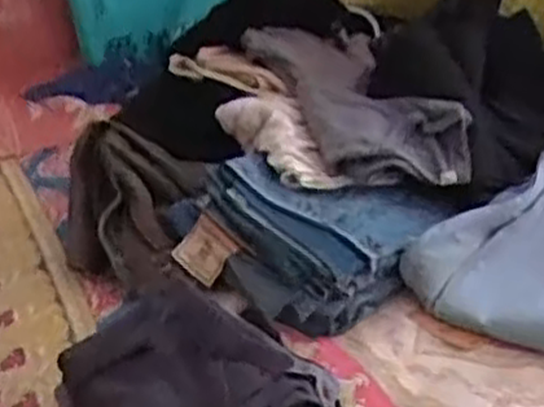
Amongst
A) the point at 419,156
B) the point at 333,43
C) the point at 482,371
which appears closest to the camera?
the point at 482,371

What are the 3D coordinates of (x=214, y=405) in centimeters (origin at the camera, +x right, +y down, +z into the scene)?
(-4.8, 16.8, 71.4)

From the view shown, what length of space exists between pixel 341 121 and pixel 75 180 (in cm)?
33.2

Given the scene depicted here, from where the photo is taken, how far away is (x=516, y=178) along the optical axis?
1.021 metres

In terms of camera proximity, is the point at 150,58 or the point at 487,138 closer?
the point at 487,138

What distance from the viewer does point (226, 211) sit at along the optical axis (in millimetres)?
975

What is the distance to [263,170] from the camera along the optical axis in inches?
39.59

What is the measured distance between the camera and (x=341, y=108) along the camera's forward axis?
110.3 centimetres

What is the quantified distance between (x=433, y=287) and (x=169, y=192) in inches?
13.17

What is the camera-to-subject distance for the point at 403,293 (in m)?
0.921

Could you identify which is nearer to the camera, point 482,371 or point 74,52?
point 482,371

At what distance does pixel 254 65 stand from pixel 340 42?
0.157 metres

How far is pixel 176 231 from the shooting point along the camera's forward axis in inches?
40.06

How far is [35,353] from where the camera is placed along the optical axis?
3.168 feet

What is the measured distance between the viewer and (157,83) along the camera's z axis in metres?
1.558

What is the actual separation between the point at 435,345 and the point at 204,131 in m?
0.798

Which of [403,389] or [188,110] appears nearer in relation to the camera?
[403,389]

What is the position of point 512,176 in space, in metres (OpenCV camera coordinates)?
(0.289, -0.032, 1.020)

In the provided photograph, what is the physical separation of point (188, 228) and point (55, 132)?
509mm

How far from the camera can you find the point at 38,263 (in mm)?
1091

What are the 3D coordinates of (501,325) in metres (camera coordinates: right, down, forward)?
(0.242, 0.129, 0.886)

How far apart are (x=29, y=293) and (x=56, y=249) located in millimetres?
77

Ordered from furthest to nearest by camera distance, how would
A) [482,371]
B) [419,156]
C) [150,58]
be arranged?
[150,58], [419,156], [482,371]
